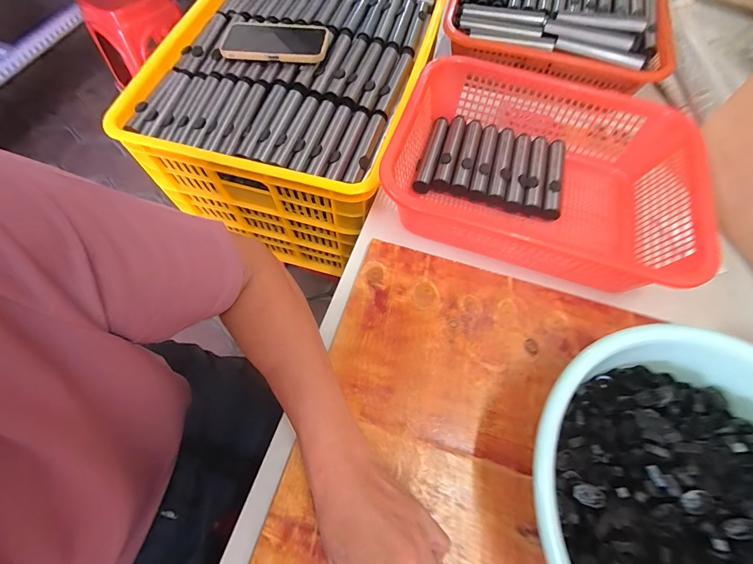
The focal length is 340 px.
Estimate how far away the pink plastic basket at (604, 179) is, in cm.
48.5
